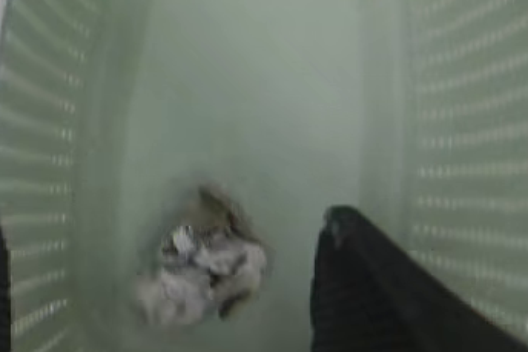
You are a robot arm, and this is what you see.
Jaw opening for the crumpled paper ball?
3.7 centimeters
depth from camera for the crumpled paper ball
28.2 centimeters
